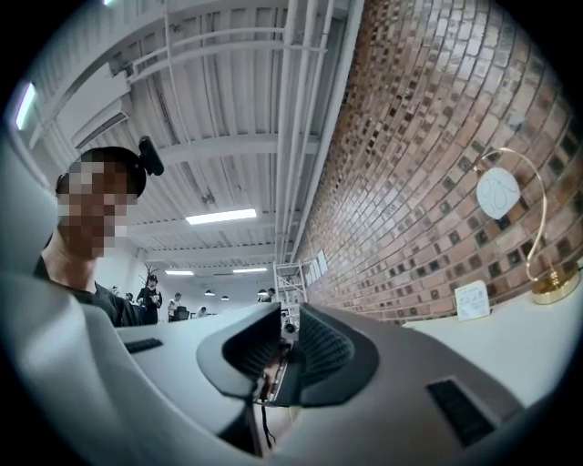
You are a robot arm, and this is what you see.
camera-nearest of pixel (234, 127) and pixel (184, 298):
Pixel (234, 127).
camera-nearest of pixel (396, 295) and pixel (276, 152):
Pixel (396, 295).
camera-nearest of pixel (402, 253) and pixel (414, 186):
Pixel (414, 186).
dist pixel (396, 295) to pixel (184, 298):
566.8 cm.
distance pixel (402, 253) to pixel (414, 186):
35.6 cm.
